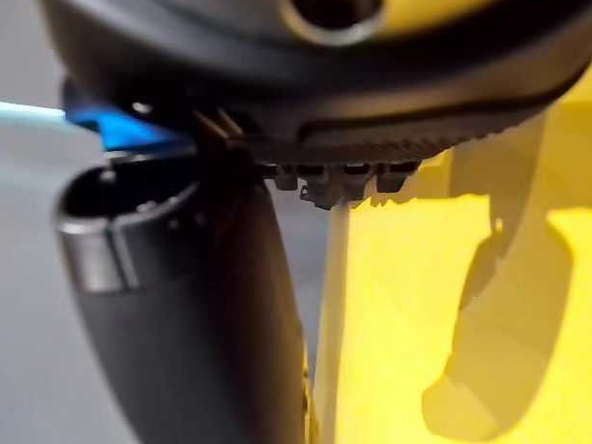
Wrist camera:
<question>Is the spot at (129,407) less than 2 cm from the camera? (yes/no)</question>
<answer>no</answer>
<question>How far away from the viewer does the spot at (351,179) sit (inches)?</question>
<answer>Roughly 4.4 in from the viewpoint.</answer>
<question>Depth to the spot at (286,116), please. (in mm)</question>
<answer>Roughly 52 mm.</answer>
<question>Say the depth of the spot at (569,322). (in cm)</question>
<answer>13.5 cm.</answer>
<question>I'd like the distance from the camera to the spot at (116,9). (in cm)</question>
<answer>Maybe 4.2 cm.</answer>
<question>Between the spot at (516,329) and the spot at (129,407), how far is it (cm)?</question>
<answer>Estimated: 16.6 cm.</answer>
